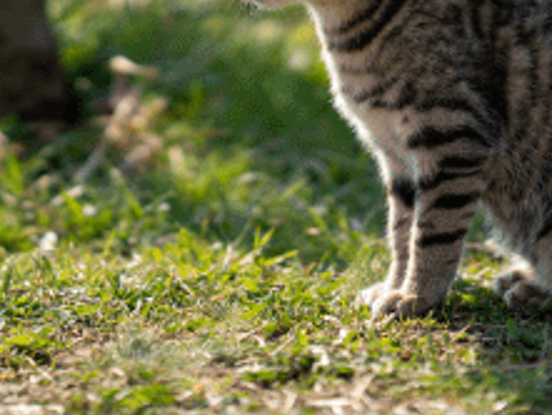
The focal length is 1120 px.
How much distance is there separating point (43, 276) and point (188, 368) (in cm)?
78

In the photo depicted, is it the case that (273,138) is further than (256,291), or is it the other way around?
(273,138)

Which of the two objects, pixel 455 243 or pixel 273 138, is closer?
pixel 455 243

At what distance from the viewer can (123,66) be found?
492cm

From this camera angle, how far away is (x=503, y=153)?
10.5 ft

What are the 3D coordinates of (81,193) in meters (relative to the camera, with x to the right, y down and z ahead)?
(-0.71, -0.05, 4.20)

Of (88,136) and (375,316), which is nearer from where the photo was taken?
(375,316)

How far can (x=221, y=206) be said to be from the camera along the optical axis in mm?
4035

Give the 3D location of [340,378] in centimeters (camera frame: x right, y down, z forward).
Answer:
(16, 41, 274)

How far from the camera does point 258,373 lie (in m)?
2.75

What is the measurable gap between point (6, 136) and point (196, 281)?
1609 millimetres

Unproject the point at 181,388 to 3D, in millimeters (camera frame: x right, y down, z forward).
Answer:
(-221, 427, 2709)

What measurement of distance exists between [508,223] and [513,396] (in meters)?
0.85

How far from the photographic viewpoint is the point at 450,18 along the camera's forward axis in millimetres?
3215

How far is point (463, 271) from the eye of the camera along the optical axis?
363 cm

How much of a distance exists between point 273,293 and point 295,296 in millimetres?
66

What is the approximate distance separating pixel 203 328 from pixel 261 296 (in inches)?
10.6

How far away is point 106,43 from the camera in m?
5.13

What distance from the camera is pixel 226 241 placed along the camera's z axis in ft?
12.5

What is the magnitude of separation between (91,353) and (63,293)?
14.8 inches

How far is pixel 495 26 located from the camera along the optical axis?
3271 millimetres

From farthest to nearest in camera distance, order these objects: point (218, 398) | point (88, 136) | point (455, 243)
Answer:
point (88, 136)
point (455, 243)
point (218, 398)

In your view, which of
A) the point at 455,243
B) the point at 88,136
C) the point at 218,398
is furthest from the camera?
the point at 88,136
